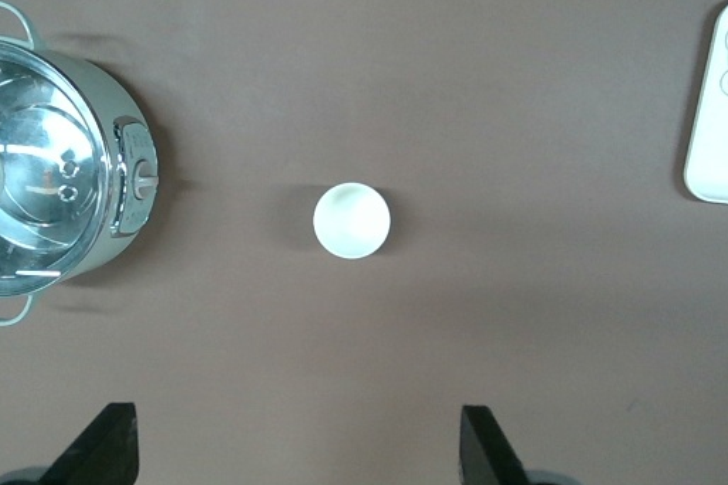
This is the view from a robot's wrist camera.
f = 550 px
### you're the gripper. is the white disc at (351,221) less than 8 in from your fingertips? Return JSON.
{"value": false}

